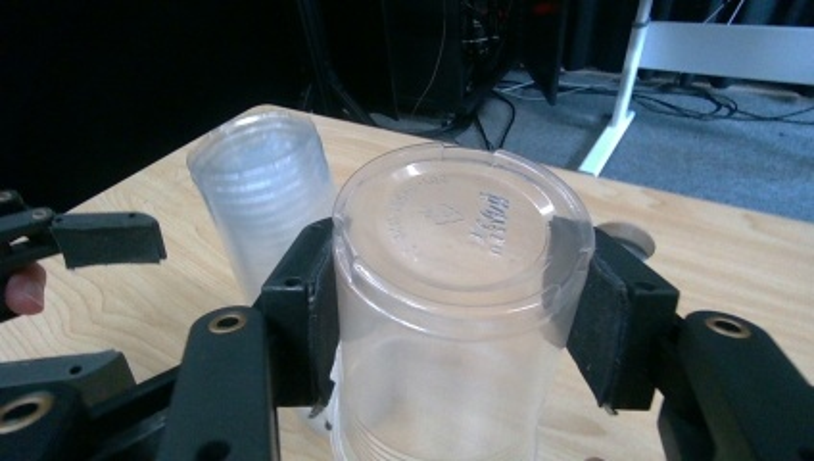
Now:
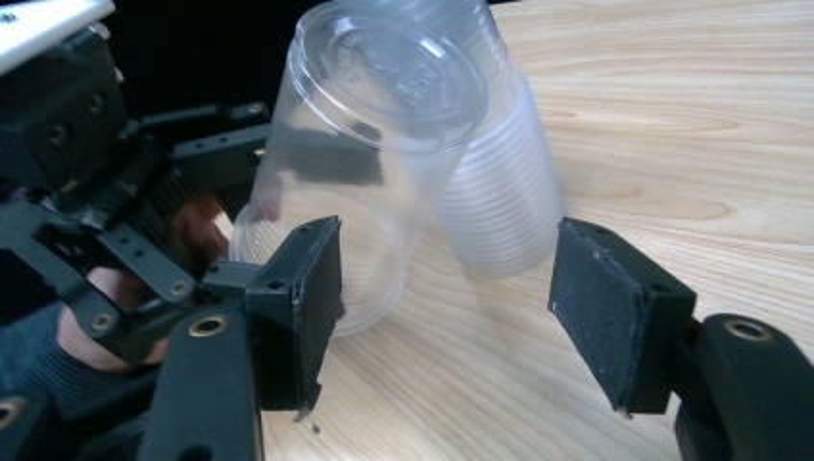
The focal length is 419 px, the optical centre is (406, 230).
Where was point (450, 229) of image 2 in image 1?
hidden
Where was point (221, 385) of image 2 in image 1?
on the gripper
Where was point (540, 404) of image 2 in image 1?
out of view
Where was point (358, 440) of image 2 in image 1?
out of view
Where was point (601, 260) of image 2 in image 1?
on the gripper
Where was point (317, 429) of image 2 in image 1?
out of view
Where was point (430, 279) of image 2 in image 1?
hidden
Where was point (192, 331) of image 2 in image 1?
on the gripper
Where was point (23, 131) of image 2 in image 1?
out of view
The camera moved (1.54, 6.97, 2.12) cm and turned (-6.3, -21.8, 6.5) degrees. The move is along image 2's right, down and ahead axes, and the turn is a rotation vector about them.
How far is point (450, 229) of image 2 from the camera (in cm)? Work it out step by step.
Match in image 1: hidden, so can't triangulate
Estimated depth ~ 23.1 cm
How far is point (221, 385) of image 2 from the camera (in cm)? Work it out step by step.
Match in image 1: it moves with the camera, so can't triangulate
Estimated depth ~ 5.5 cm
